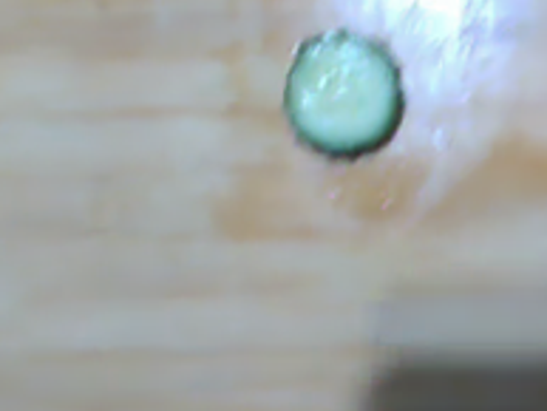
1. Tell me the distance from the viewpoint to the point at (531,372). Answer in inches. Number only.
15.7
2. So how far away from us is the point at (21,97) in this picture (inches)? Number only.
16.2
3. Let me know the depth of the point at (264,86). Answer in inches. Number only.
15.9
